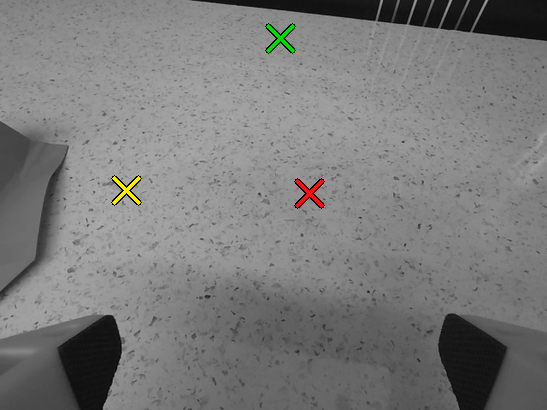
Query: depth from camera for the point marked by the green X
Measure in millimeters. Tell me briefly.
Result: Estimated at 341 millimetres.
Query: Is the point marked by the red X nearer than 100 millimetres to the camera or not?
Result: nope
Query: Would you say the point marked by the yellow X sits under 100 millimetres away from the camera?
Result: nope
